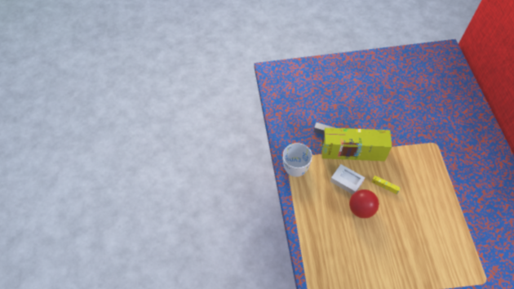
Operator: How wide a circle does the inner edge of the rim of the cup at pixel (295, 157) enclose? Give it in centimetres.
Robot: 7
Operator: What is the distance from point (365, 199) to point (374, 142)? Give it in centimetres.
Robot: 17
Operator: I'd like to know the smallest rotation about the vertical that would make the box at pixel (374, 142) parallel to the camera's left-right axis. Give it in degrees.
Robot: 3
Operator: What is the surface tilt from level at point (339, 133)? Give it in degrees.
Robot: 0
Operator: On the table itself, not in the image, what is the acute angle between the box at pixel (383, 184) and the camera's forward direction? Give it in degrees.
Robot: 58
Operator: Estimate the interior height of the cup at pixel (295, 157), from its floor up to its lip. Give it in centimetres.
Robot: 6
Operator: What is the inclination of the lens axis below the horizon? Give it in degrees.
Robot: 57
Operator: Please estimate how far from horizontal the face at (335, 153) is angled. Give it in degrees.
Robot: 90
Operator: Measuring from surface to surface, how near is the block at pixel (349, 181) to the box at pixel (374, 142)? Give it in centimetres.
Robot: 3
